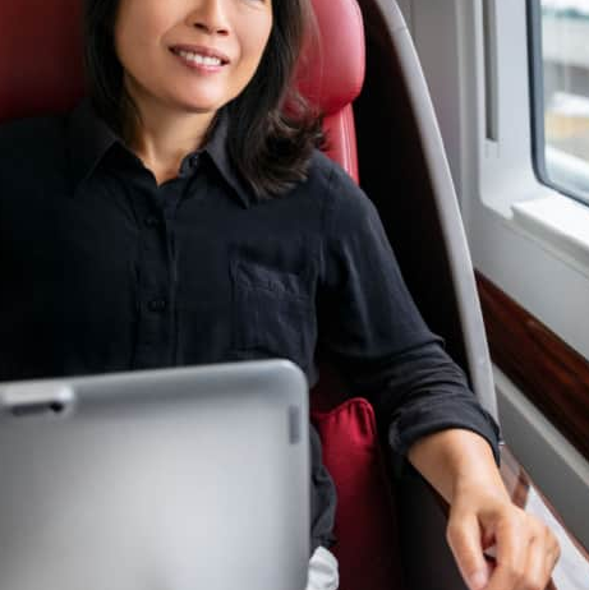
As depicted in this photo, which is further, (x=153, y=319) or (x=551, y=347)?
(x=551, y=347)

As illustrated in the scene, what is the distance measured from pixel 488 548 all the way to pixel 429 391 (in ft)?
0.71

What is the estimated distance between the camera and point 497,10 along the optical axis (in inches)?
71.3

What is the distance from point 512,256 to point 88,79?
0.95m

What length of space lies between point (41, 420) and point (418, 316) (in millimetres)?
642

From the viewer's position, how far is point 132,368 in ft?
3.46

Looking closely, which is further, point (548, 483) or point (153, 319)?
point (548, 483)

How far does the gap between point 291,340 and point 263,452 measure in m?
0.47

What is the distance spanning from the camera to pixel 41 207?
107cm

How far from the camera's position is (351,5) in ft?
4.10

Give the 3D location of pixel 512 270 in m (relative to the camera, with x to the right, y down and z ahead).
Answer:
(0.40, -0.05, 1.80)

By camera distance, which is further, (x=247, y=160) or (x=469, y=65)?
(x=469, y=65)

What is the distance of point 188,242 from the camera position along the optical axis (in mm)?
1074

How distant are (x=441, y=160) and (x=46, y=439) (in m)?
0.78

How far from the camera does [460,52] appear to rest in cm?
189

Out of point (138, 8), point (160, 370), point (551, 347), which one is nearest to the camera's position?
point (160, 370)

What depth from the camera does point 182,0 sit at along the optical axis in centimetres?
102

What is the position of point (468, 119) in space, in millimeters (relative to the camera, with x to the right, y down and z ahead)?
(348, -352, 1930)

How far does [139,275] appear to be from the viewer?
3.47ft

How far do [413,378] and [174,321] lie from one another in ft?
0.91

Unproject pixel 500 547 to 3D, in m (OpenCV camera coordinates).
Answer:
(0.18, 0.22, 0.87)

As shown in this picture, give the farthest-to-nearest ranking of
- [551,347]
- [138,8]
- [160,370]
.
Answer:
1. [551,347]
2. [138,8]
3. [160,370]

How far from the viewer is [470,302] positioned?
122 centimetres
